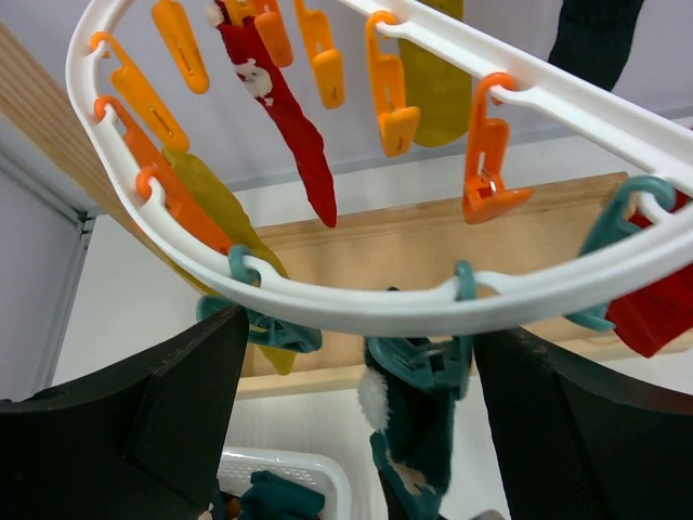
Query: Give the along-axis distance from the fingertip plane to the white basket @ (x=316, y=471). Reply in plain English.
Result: The white basket @ (x=316, y=471) lies ahead of the gripper tips, along the gripper axis, by 27 mm.
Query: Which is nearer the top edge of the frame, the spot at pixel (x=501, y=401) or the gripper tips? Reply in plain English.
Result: The gripper tips are closer to the top edge than the spot at pixel (x=501, y=401).
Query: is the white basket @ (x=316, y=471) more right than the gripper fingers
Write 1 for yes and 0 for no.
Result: 0
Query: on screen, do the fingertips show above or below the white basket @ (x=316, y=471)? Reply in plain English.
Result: In the image, the fingertips are above the white basket @ (x=316, y=471).
